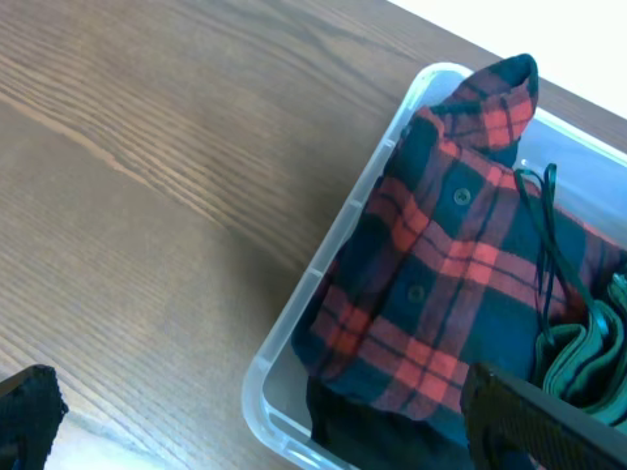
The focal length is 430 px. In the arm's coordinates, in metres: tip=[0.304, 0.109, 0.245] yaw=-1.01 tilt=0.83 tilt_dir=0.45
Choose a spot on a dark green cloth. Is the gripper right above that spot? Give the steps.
Dark green cloth: at (601, 371)
Where the gripper would land: (212, 396)
Offset right in the picture ≈ 0.212 m
Offset up in the picture ≈ 0.012 m
Picture right, in the arm's axes = (cos(yaw), sin(yaw)) = (cos(-1.01), sin(-1.01)) = (0.532, -0.847)
Picture up, in the arm's axes = (-sin(yaw), cos(yaw)) = (0.847, 0.532)
Move = offset right × picture right + offset up × picture up = 0.212 × (0.532, -0.847) + 0.012 × (0.847, 0.532) = (0.123, -0.173) m
Goal = tip + move = (0.304, 0.109) + (0.123, -0.173) = (0.427, -0.064) m
Distance to move = √(0.123² + (-0.173)²) = 0.212 m
Lined up (within 0.02 m)? 0.212 ≥ 0.02, so no
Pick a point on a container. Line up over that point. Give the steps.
Container: at (609, 188)
Where the gripper would land: (212, 396)
Offset right in the picture ≈ 0.269 m
Offset up in the picture ≈ 0.137 m
Picture right, in the arm's axes = (cos(yaw), sin(yaw)) = (cos(-1.01), sin(-1.01)) = (0.532, -0.847)
Picture up, in the arm's axes = (-sin(yaw), cos(yaw)) = (0.847, 0.532)
Move = offset right × picture right + offset up × picture up = 0.269 × (0.532, -0.847) + 0.137 × (0.847, 0.532) = (0.259, -0.155) m
Goal = tip + move = (0.304, 0.109) + (0.259, -0.155) = (0.563, -0.046) m
Distance to move = √(0.259² + (-0.155)²) = 0.302 m
Lined up to begin with (within 0.02 m)? 0.302 ≥ 0.02, so no
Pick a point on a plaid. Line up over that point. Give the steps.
Plaid: at (426, 304)
Where the gripper would land: (212, 396)
Offset right in the picture ≈ 0.119 m
Offset up in the picture ≈ 0.050 m
Picture right, in the arm's axes = (cos(yaw), sin(yaw)) = (cos(-1.01), sin(-1.01)) = (0.532, -0.847)
Picture up, in the arm's axes = (-sin(yaw), cos(yaw)) = (0.847, 0.532)
Move = offset right × picture right + offset up × picture up = 0.119 × (0.532, -0.847) + 0.050 × (0.847, 0.532) = (0.106, -0.074) m
Goal = tip + move = (0.304, 0.109) + (0.106, -0.074) = (0.410, 0.035) m
Distance to move = √(0.106² + (-0.074)²) = 0.129 m
Lined up to begin with (within 0.02 m)? 0.129 ≥ 0.02, so no
